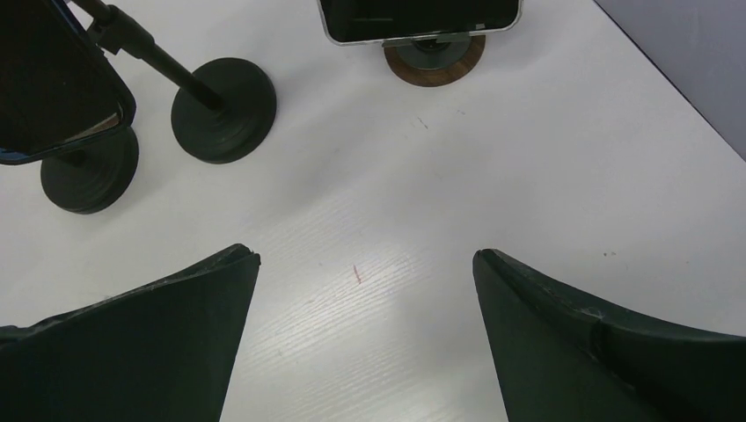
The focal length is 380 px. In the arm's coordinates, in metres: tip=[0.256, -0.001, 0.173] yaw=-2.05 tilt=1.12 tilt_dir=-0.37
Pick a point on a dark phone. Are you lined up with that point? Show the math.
Dark phone: at (66, 97)
Going straight down, the gripper lands at: (412, 278)
Error right in the picture: about -0.129 m
Error up in the picture: about 0.069 m
Picture right, in the arm's axes = (cos(yaw), sin(yaw)) = (cos(-2.05), sin(-2.05)) = (-0.461, -0.887)
Picture up, in the arm's axes = (-sin(yaw), cos(yaw)) = (0.887, -0.461)
Move = error right * picture right + error up * picture up = -0.129 * (-0.461, -0.887) + 0.069 * (0.887, -0.461) = (0.121, 0.083) m
Target = tip + move = (0.256, -0.001) + (0.121, 0.083) = (0.377, 0.082) m
Length of the move = sqrt(0.121^2 + 0.083^2) = 0.147 m
Lined up (within 0.02 m)? 0.147 >= 0.02, so no
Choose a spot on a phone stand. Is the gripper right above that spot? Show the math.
Phone stand: at (86, 176)
Going straight down, the gripper lands at: (412, 278)
Error right in the picture: about -0.334 m
Error up in the picture: about 0.106 m
Picture right, in the arm's axes = (cos(yaw), sin(yaw)) = (cos(-2.05), sin(-2.05)) = (-0.461, -0.887)
Picture up, in the arm's axes = (-sin(yaw), cos(yaw)) = (0.887, -0.461)
Move = error right * picture right + error up * picture up = -0.334 * (-0.461, -0.887) + 0.106 * (0.887, -0.461) = (0.248, 0.247) m
Target = tip + move = (0.256, -0.001) + (0.248, 0.247) = (0.504, 0.246) m
Length of the move = sqrt(0.248^2 + 0.247^2) = 0.350 m
Lined up (within 0.02 m)? 0.350 >= 0.02, so no
